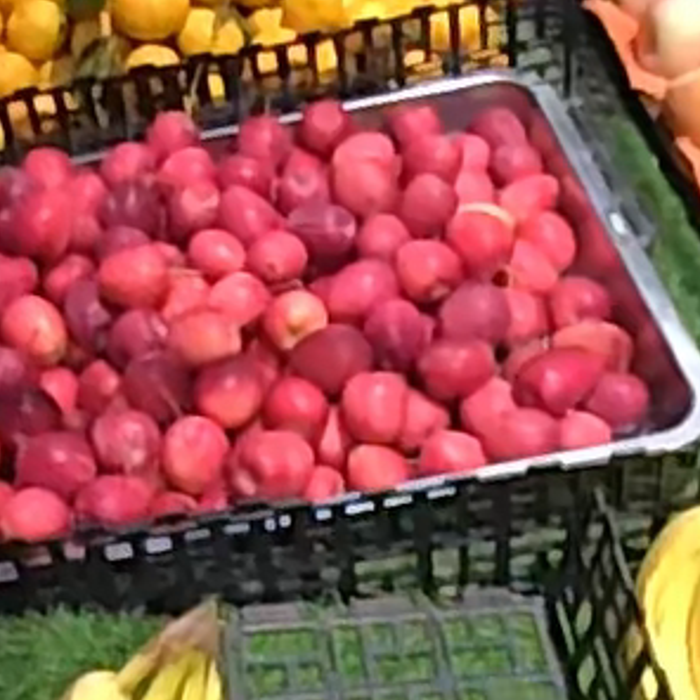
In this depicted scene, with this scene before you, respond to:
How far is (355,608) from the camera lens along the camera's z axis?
79.3 cm

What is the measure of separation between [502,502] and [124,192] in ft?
1.247

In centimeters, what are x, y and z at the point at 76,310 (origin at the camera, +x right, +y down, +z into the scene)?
(-18.0, -2.6, 90.5)

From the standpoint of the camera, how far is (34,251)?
902 millimetres

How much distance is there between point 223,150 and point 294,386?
10.38 inches

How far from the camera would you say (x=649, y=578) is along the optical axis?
0.779 meters

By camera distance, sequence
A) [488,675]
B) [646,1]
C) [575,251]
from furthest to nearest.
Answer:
[646,1]
[575,251]
[488,675]

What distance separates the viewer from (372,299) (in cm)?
88.5

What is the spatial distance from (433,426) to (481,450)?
0.111ft

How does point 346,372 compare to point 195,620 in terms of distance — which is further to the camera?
point 346,372

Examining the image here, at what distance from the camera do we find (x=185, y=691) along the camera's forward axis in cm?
67.7

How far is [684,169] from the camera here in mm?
1080

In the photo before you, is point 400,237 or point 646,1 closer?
point 400,237

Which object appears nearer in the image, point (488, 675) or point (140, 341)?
point (488, 675)

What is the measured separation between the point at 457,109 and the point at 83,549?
1.664ft

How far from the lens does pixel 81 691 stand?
2.267 ft

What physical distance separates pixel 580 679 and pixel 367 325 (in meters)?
0.243

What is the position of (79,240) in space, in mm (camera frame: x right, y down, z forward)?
(-190, -77, 961)

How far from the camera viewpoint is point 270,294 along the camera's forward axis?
902 millimetres

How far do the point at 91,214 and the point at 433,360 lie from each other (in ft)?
0.929

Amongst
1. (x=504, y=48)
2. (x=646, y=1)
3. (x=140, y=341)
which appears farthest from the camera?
(x=646, y=1)

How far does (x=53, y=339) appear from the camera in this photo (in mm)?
901

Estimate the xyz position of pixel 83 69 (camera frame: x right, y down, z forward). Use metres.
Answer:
(-0.209, -0.220, 1.078)
